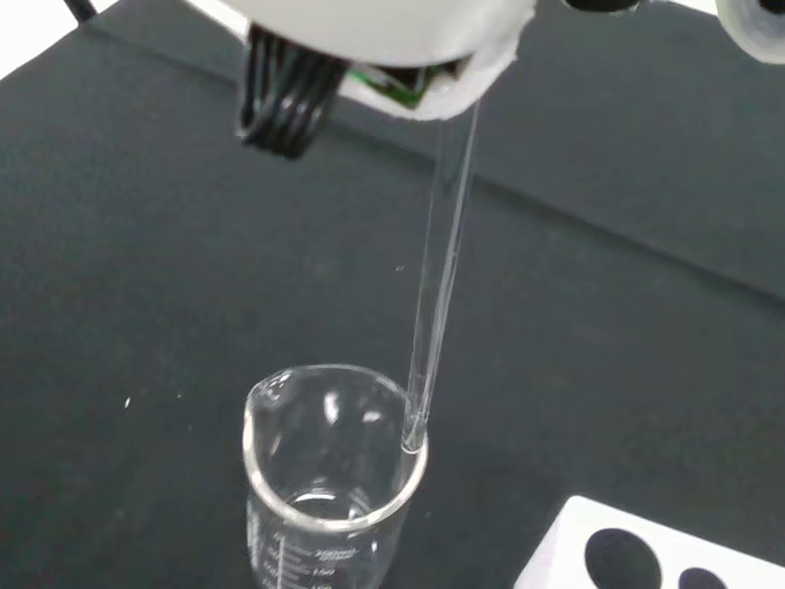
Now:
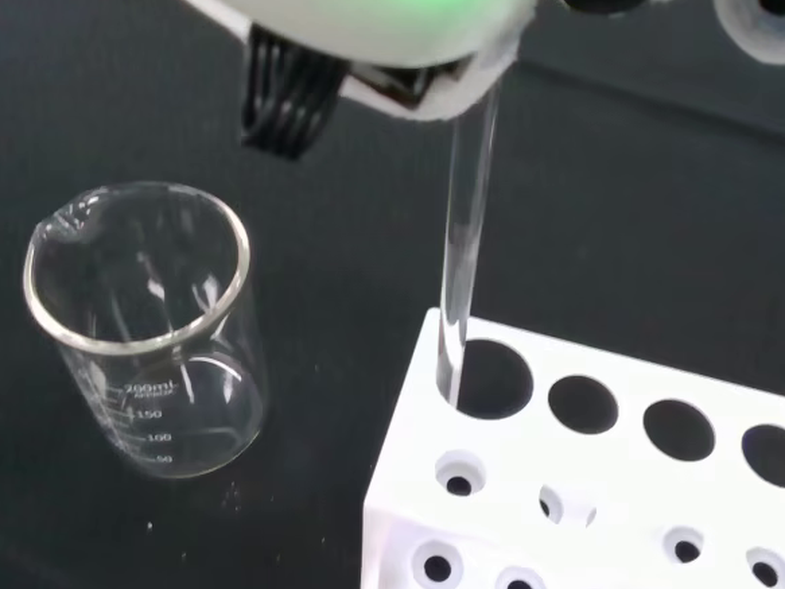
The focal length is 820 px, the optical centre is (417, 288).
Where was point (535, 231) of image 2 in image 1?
[609, 393]
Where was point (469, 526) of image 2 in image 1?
out of view
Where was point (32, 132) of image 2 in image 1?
[163, 268]
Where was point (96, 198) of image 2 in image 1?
[287, 376]
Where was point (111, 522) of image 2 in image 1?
out of view
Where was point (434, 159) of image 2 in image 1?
[517, 317]
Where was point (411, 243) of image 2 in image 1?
[503, 398]
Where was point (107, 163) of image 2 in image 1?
[231, 303]
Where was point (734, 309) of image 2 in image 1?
[784, 480]
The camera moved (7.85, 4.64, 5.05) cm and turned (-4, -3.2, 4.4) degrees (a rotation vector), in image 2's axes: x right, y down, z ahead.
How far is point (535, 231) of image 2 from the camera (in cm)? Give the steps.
Match in image 1: (609, 393)
Lens distortion: small
Corrected for the turn = (609, 393) rotated by (4, 3.2, -4.4) degrees = (662, 320)
Disparity in x = 662 − 535 = 127 px
Pixels from centre = 662 − 417 = 245 px
Depth = (focal length × move right − pixels from centre × move ahead) / disparity = (820 × 7.85 − 245 × 5.05) / 127 = (6437 − 1237.25) / 127 = 5199.75 / 127 = 40.9 cm
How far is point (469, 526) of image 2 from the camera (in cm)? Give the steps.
Match in image 1: out of view, so can't triangulate
Depth ≈ 22.4 cm
